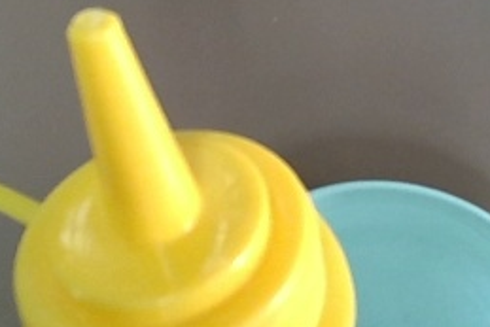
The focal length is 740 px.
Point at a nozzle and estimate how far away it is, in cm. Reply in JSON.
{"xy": [148, 182], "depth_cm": 9.2}
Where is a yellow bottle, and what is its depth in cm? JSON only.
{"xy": [186, 282], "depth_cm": 8.9}
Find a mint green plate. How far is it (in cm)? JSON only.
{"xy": [455, 295], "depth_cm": 37.2}
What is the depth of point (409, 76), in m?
0.373
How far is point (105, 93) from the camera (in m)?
0.091
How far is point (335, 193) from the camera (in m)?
0.359
